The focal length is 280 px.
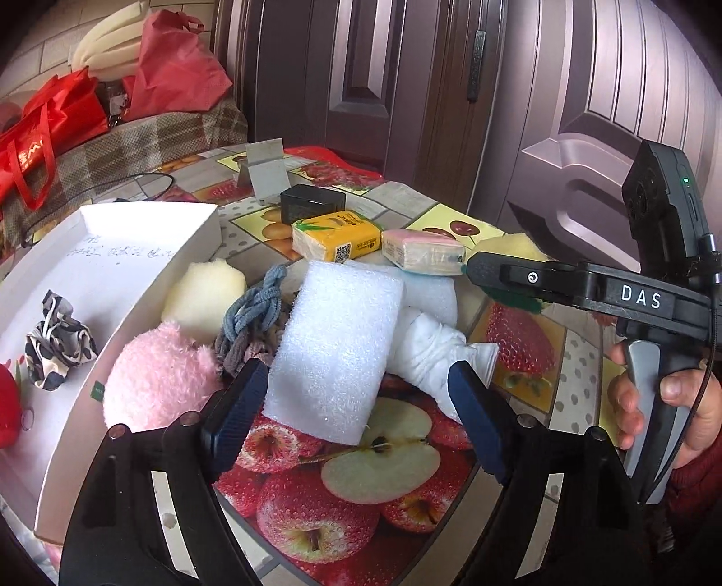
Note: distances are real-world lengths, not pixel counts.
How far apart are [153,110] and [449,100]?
660 millimetres

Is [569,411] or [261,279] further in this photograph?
[261,279]

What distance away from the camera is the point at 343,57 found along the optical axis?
1.820 ft

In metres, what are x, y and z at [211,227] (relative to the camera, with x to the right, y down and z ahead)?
(-0.132, -0.061, 0.223)

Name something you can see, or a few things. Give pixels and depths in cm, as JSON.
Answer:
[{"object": "foam block", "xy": [334, 347], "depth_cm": 12.9}]

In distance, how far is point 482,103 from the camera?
1.124 feet

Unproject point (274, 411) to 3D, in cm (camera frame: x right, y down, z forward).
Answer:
(-4.0, 5.7, 12.4)

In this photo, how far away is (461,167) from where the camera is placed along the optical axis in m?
0.429

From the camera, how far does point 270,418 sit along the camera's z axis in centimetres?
12.4

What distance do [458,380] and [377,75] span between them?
731mm

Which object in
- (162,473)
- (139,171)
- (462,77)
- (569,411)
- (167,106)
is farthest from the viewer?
(139,171)

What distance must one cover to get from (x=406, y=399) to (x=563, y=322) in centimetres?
18.1

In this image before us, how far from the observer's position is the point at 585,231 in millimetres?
416

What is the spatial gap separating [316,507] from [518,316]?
0.213m

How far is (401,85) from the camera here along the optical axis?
1.672 ft

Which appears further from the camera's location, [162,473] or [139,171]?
[139,171]

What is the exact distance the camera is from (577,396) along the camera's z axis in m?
0.153

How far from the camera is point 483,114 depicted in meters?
0.352
